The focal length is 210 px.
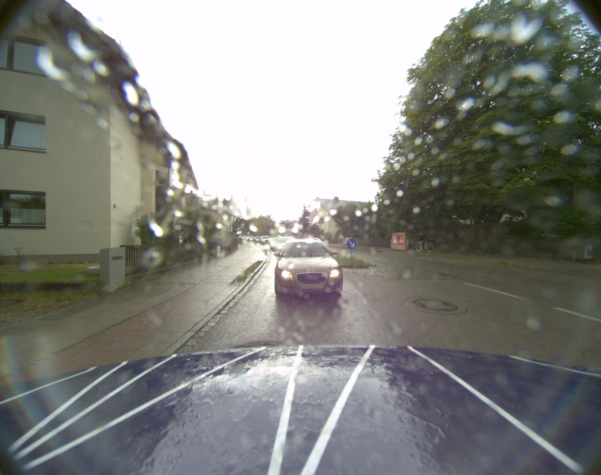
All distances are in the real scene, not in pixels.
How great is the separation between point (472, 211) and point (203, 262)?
1518 centimetres

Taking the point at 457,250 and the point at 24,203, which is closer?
the point at 24,203

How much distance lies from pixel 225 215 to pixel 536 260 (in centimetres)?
3981

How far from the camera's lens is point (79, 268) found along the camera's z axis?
25.3 ft

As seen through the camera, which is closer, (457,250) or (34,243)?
(34,243)

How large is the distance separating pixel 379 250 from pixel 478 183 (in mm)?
10605

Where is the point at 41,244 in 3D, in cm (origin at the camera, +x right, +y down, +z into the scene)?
(-1003, 16, 813)

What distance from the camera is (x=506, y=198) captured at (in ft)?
35.0

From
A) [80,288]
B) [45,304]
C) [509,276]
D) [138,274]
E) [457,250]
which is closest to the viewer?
[45,304]

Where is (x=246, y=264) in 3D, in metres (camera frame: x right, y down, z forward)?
(-3.12, 1.39, 11.90)

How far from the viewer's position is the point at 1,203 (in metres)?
8.52

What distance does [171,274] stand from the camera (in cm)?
816

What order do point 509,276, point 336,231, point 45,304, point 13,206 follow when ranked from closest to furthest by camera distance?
point 45,304
point 509,276
point 13,206
point 336,231

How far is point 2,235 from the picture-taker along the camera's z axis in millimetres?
7743

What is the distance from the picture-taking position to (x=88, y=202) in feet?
28.1

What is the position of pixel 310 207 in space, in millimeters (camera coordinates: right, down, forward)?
(2239, -7965, 52808)

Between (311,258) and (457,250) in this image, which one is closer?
(311,258)

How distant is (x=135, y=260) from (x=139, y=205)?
7.86 metres

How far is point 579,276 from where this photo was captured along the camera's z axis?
7.36 meters

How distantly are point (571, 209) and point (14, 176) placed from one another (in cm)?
2427

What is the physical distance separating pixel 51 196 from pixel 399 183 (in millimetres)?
17465

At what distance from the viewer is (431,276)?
26.9 ft

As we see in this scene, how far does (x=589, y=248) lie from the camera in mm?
9097
